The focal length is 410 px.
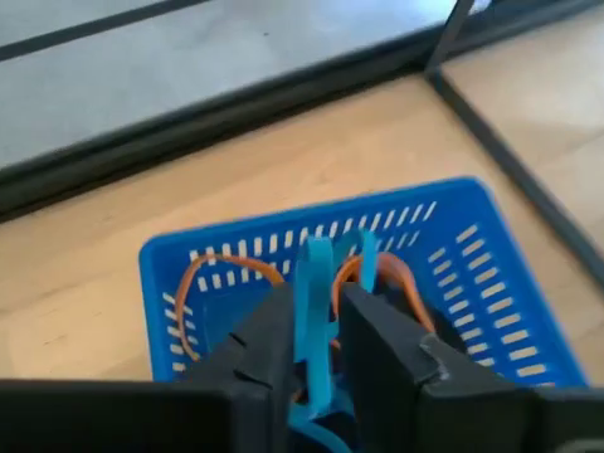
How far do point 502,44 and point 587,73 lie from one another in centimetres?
6.5

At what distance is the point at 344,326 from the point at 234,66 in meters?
1.377

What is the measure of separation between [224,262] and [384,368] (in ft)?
0.399

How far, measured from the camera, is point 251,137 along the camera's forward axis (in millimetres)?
255

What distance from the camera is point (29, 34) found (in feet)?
4.117

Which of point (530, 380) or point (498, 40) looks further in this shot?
point (498, 40)

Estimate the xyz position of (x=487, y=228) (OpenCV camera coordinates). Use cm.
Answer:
(8.2, 0.1, 18.6)

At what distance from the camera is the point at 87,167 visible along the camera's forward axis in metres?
0.216

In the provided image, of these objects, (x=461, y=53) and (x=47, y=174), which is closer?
(x=47, y=174)

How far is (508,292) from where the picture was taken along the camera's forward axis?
179 mm

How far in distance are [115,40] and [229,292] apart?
1.426 m

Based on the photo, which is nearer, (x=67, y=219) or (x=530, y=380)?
(x=530, y=380)

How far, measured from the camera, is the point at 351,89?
0.910 feet

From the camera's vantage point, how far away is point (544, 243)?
0.247m

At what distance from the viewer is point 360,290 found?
0.332ft

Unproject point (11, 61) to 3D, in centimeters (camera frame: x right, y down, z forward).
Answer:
(-93.3, -53.2, 124.5)

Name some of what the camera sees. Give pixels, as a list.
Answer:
- blue band [313,302]

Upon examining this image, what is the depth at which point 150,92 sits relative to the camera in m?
1.248
